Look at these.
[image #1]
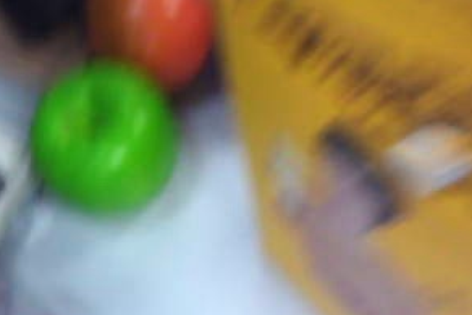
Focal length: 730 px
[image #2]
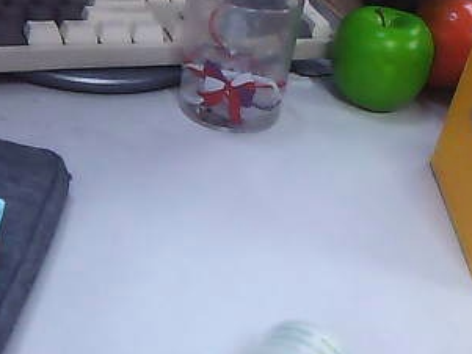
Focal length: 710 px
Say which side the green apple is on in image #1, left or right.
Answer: left
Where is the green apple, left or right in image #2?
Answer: right
